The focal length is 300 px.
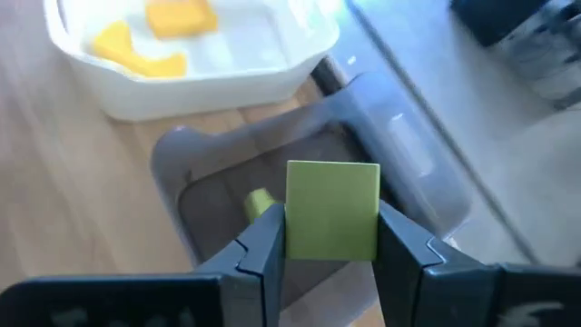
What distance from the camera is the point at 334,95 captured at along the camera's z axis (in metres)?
0.253

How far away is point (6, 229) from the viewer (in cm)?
18.2

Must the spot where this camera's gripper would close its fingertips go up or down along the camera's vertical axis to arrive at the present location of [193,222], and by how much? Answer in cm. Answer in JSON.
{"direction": "down", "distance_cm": 2.5}

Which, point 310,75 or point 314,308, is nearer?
point 314,308

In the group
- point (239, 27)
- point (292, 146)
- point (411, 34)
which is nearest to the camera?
point (292, 146)

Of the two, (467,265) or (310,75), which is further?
(310,75)

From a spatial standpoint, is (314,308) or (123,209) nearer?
(123,209)

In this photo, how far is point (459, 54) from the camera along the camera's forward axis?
7.043 feet

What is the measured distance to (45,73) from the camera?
8.91 inches

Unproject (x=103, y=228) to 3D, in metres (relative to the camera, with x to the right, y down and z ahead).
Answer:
(-0.131, 0.043, 0.201)

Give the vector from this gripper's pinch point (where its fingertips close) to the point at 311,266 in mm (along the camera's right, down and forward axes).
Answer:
(2, 64, 133)

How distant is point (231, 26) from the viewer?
30.6 cm

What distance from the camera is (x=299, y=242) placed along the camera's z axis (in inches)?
3.56

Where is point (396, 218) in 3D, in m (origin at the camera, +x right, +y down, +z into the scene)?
(0.030, 0.016, 0.090)

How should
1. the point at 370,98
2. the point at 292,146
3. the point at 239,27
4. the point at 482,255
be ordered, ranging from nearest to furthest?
the point at 370,98, the point at 292,146, the point at 239,27, the point at 482,255

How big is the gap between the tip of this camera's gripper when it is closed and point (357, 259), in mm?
23

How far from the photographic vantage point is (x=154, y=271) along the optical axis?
20.2 cm

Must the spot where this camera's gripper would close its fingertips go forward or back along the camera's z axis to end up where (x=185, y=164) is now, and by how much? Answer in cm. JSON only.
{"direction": "forward", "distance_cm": 9.7}

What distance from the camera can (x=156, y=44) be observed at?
0.268 meters

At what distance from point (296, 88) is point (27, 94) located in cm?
21.2

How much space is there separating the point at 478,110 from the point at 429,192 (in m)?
2.083

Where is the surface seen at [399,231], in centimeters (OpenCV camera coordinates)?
(2.8, 1.8, 8.0)

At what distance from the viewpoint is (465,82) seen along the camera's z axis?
6.676 feet

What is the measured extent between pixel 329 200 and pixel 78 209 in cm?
19.3

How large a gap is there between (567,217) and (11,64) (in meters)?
2.581

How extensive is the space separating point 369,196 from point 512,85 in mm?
2778
